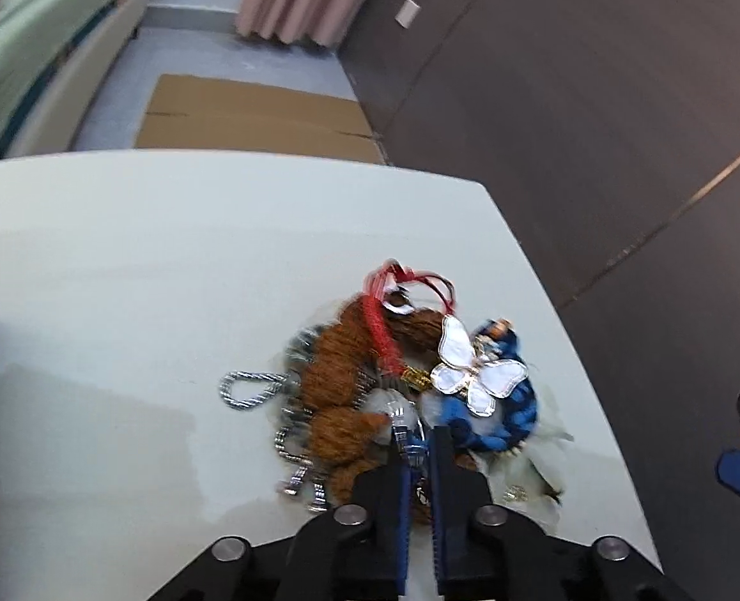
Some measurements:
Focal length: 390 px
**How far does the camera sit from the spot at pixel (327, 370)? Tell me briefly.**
About 12.5 centimetres.

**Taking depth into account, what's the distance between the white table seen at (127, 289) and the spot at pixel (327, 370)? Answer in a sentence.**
They're about 9.0 centimetres apart.

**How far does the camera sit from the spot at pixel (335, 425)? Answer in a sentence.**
I'd say 11.3 centimetres.

